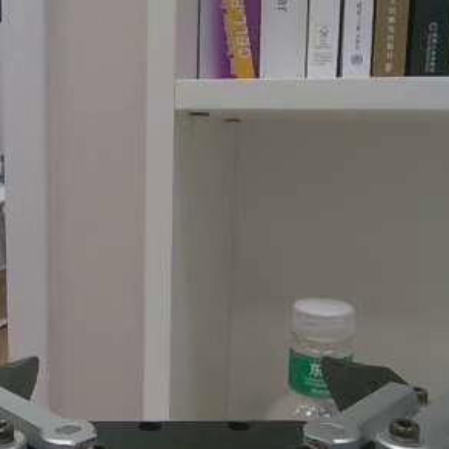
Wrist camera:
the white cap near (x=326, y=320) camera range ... 38 cm
